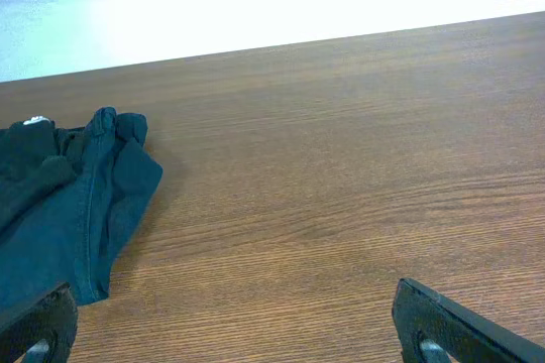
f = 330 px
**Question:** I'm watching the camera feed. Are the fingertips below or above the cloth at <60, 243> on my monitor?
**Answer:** below

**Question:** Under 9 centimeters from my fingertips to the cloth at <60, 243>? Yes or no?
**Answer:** no

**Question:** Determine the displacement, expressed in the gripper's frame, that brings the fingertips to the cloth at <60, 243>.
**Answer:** 13.0 centimeters to the left, 7.4 centimeters down and 12.4 centimeters forward

